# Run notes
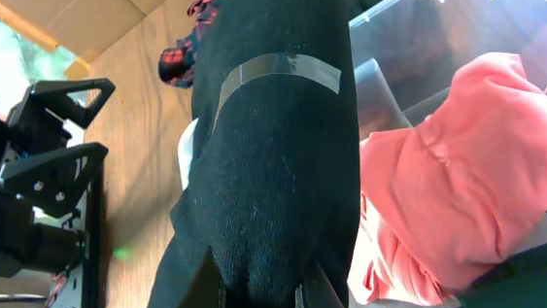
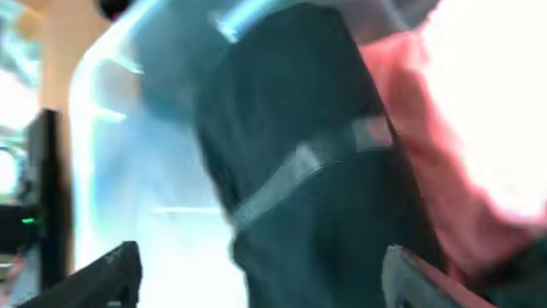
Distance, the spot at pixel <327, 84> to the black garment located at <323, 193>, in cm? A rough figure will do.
Approx. 5 centimetres.
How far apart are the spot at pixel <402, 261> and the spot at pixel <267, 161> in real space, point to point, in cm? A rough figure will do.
Approx. 8 centimetres.
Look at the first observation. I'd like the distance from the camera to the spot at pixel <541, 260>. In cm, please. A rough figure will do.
Approx. 22 centimetres.
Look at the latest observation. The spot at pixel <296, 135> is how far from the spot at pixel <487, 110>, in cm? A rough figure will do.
Approx. 9 centimetres.
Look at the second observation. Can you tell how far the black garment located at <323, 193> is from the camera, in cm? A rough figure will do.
Approx. 13 centimetres.
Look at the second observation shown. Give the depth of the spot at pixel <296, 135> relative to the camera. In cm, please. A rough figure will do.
Approx. 15 centimetres.
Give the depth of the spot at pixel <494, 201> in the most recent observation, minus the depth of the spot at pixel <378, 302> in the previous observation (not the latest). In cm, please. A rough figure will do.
-13 centimetres.
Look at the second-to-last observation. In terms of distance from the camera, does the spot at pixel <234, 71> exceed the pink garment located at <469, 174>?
No.
